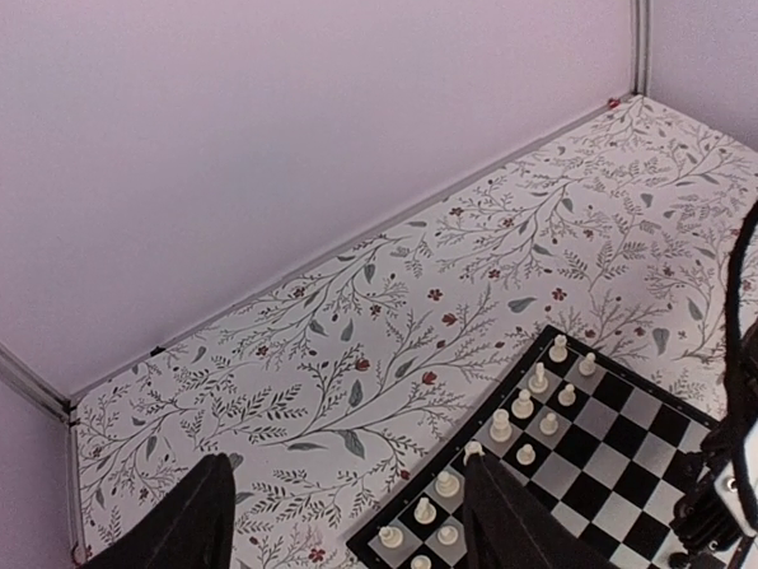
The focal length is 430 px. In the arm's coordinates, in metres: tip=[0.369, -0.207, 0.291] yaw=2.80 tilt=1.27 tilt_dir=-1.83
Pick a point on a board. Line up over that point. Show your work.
Board: pixel (609, 476)
Going straight down, the gripper lands: below the picture
Gap right in the picture ≈ 0.149 m
Gap up in the picture ≈ 0.049 m
Picture right, in the arm's axes = (cos(yaw), sin(yaw)) = (cos(2.80), sin(2.80)) = (-0.942, 0.335)
Picture up, in the arm's axes = (-sin(yaw), cos(yaw)) = (-0.335, -0.942)
Move = gap right × picture right + gap up × picture up = 0.149 × (-0.942, 0.335) + 0.049 × (-0.335, -0.942) = (-0.157, 0.004) m
Goal = tip + move = (0.369, -0.207) + (-0.157, 0.004) = (0.212, -0.203) m
Length of the move = √((-0.157)² + 0.004²) = 0.157 m
Lined up before the move (within 0.02 m)? 0.157 ≥ 0.02, so no
